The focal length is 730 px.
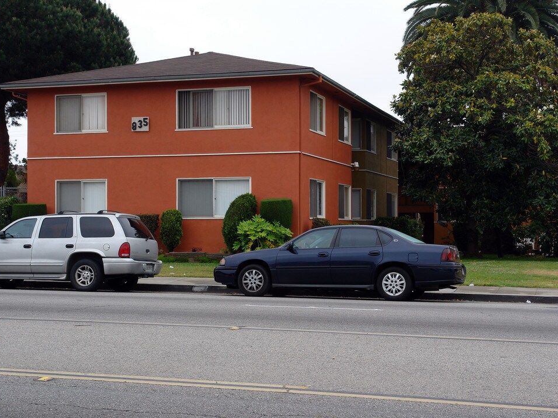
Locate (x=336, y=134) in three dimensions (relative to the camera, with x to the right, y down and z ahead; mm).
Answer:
(2088, -2702, 26703)

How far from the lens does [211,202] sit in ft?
78.6

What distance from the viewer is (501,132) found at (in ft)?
85.5

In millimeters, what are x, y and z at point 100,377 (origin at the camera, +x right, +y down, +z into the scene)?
(-1683, 1590, 6918)

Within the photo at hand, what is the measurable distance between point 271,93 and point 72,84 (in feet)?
21.9

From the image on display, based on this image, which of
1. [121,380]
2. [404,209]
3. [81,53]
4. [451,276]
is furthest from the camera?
[404,209]

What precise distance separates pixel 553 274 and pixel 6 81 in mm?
25697

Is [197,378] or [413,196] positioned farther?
[413,196]

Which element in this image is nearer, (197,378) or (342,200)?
(197,378)

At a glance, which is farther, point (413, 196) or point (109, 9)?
point (109, 9)

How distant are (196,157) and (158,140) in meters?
1.47

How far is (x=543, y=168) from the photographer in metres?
25.2

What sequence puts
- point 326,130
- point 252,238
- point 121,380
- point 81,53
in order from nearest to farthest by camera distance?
point 121,380
point 252,238
point 326,130
point 81,53

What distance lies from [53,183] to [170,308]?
14168mm

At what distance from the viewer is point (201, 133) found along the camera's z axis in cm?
2392

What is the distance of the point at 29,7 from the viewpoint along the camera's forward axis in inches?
1314

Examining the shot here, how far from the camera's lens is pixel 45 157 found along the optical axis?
2522 cm

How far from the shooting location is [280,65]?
77.2 feet

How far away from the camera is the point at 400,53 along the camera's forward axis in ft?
90.1

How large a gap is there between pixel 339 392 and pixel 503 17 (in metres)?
22.5

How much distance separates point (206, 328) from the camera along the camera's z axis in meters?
10.0

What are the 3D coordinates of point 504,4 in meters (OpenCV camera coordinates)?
(8.78, -7.99, 28.56)

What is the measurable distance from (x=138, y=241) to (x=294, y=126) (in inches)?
325
